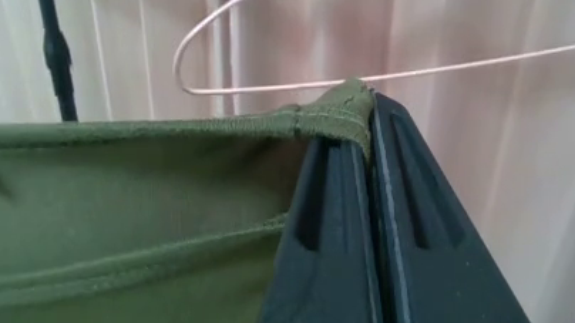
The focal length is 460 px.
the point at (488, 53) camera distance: 59 centimetres
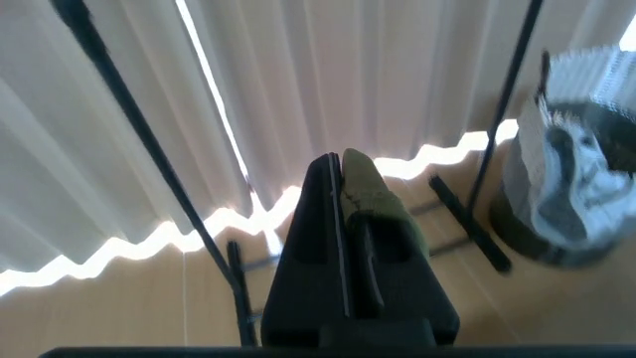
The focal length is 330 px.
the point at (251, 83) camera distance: 81 centimetres
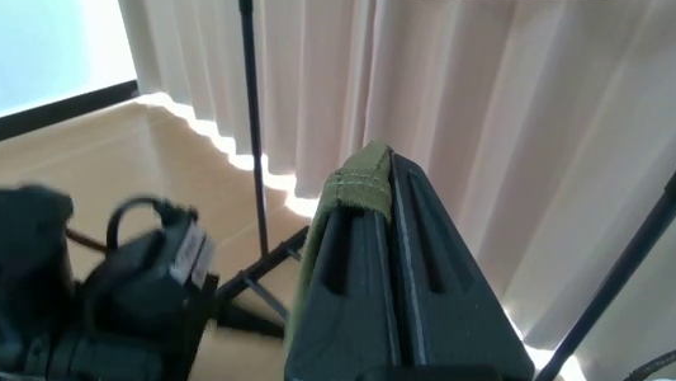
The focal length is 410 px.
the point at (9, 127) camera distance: 164 centimetres
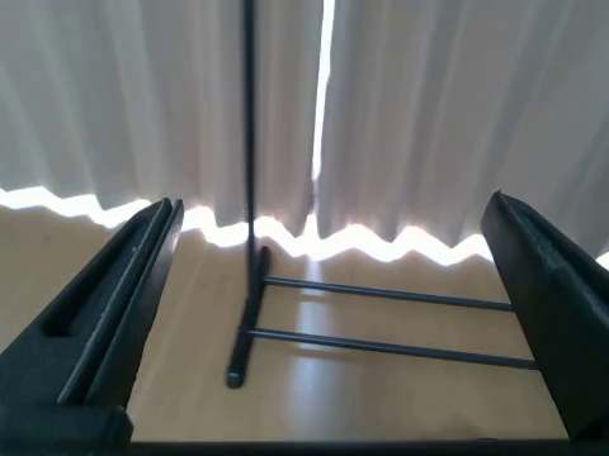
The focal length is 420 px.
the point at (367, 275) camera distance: 107 centimetres
